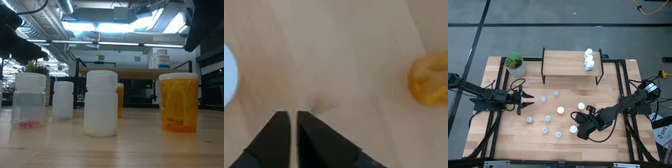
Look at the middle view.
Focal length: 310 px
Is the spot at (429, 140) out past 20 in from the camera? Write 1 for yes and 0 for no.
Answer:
0
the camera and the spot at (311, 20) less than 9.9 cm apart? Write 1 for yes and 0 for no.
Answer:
0
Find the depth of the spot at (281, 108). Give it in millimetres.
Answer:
That's 219 mm.
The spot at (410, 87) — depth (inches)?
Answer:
The spot at (410, 87) sits about 9.5 in away.
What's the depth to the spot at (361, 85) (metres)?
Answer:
Close to 0.233 m.
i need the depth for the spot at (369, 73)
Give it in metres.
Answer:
The depth is 0.235 m.
